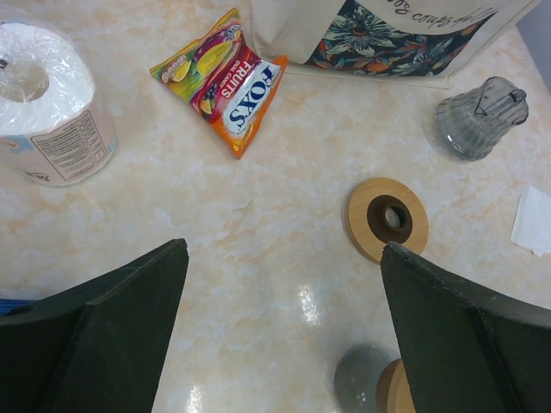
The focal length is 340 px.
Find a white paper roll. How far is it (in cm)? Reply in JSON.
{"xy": [58, 137], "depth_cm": 27.5}
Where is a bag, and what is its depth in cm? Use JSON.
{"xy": [416, 40], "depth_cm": 39.1}
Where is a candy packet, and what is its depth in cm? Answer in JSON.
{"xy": [215, 73], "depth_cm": 38.6}
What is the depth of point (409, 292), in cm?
11.6
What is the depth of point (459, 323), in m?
0.08
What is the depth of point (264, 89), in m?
0.39
